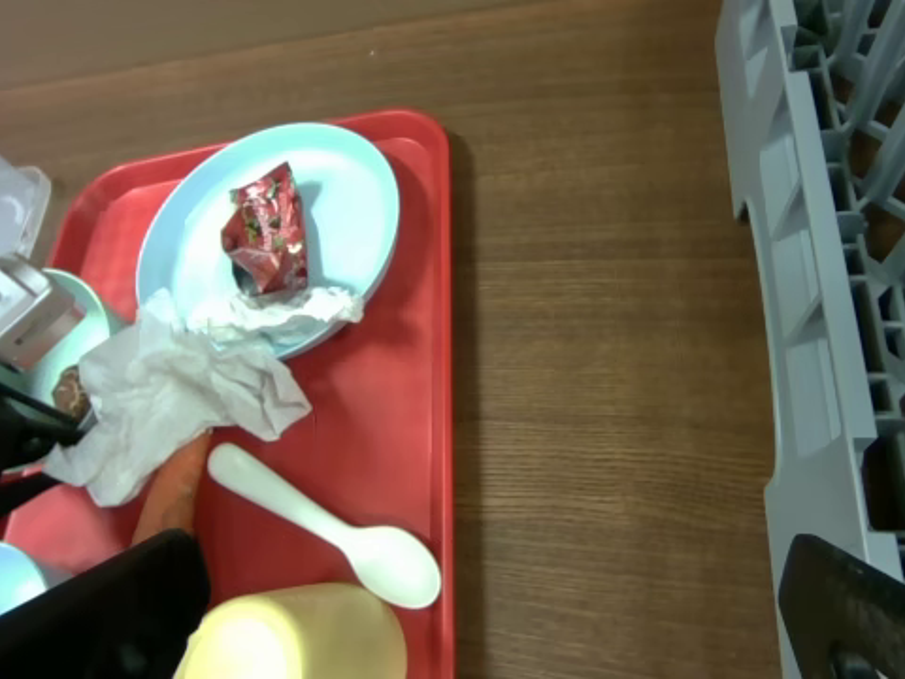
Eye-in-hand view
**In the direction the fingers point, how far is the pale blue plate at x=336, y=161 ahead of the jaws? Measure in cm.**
Approximately 35.6 cm

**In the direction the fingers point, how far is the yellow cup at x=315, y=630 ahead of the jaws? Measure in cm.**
Approximately 9.3 cm

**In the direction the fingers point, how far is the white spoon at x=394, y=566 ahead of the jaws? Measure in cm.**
Approximately 15.0 cm

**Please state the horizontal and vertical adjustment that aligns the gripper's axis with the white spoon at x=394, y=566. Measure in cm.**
4.6 cm left and 15.2 cm down

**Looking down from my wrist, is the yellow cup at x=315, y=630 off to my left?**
Yep

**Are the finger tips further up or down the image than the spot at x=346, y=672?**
Up

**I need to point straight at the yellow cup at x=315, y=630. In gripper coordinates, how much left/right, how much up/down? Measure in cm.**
6.6 cm left and 12.8 cm down

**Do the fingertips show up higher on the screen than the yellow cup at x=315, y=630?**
Yep

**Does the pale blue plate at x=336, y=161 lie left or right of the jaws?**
Left

